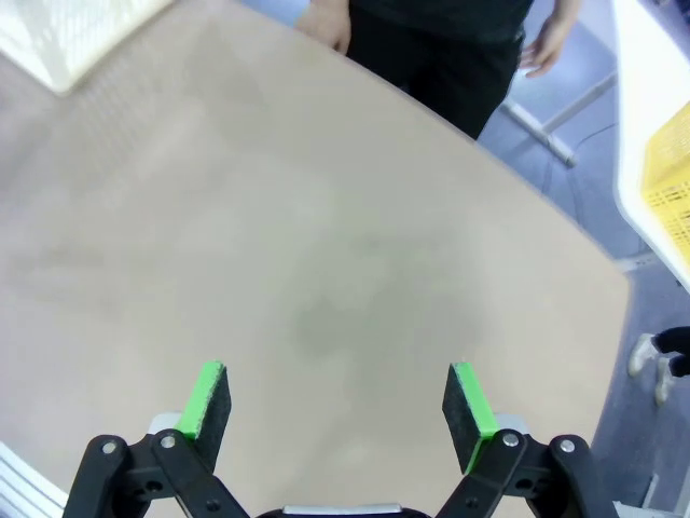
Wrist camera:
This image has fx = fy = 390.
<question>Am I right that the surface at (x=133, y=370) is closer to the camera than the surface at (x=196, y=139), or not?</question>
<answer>yes</answer>
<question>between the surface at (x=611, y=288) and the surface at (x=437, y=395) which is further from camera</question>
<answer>the surface at (x=611, y=288)</answer>
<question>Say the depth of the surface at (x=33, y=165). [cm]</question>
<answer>roughly 32.1 centimetres</answer>
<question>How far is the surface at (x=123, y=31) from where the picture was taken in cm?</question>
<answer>roughly 37.2 centimetres</answer>
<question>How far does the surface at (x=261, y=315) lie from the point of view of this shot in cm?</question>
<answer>roughly 36.1 centimetres</answer>
